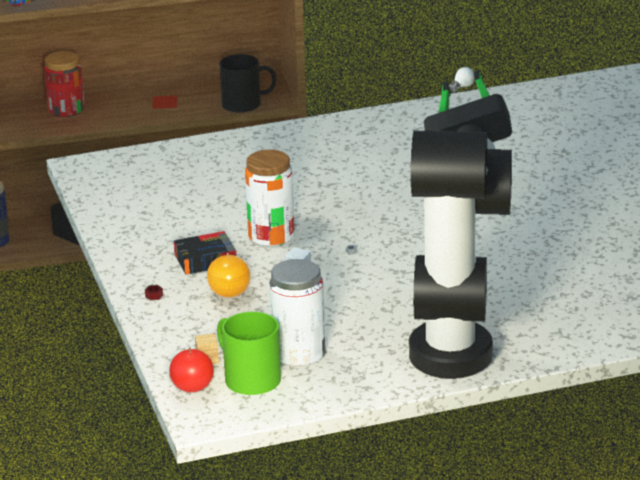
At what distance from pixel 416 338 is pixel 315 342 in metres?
0.154

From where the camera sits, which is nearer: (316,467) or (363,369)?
(363,369)

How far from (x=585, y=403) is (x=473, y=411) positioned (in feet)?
0.736

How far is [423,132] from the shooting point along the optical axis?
3.364 meters

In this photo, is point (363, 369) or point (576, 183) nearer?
point (363, 369)

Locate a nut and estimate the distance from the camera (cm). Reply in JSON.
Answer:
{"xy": [154, 292], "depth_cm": 373.9}

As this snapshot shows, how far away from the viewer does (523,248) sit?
3856 mm

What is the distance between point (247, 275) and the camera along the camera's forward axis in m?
3.724

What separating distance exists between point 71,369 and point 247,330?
135.4 cm

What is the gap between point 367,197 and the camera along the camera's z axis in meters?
4.024

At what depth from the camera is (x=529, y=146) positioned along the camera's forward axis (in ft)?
13.686

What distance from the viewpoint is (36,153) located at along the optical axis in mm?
5279

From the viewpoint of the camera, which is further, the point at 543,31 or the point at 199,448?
the point at 543,31

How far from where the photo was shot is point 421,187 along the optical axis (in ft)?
10.992

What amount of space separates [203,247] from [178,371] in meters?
0.398

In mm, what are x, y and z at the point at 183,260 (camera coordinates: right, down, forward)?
(-221, 33, 3806)

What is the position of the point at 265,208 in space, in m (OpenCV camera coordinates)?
(-0.089, -0.052, 3.844)

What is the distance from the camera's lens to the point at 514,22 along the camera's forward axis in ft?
20.530

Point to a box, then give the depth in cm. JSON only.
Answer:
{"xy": [202, 251], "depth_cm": 381.8}
